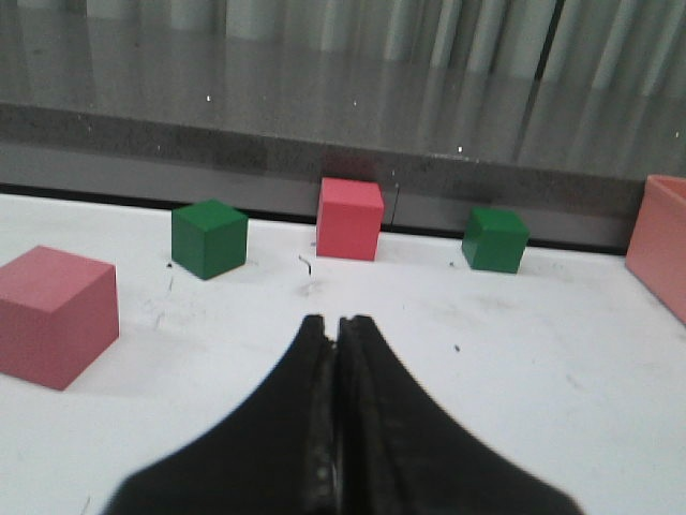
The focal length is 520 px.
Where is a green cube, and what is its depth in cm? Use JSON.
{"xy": [208, 230], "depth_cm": 44.0}
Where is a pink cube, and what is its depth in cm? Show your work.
Location: (58, 295)
Endpoints: (59, 251), (59, 388)
Size in pixels = 388 - 251 = 137 px
True size: about 8.9 cm
Depth = focal length * true size / size in pixels = 520 * 8.9 / 137 = 33.8 cm
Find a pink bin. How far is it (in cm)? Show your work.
Location: (656, 256)
Endpoints: (655, 175), (655, 295)
Size in pixels = 295 - 175 = 120 px
True size: about 12.8 cm
Depth = focal length * true size / size in pixels = 520 * 12.8 / 120 = 55.5 cm
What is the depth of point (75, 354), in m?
0.33
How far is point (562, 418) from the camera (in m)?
0.37
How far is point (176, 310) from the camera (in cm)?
41.7
